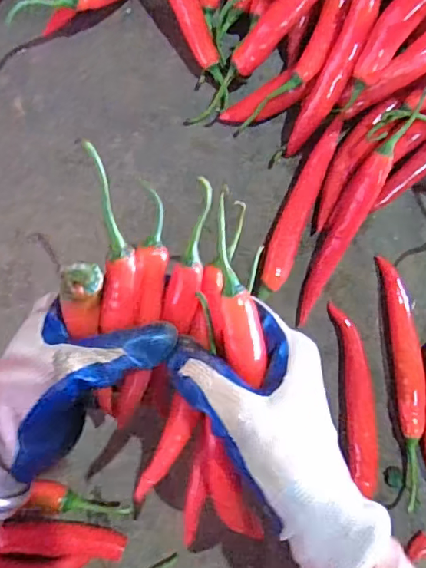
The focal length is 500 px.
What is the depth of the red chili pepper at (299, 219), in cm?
36.2
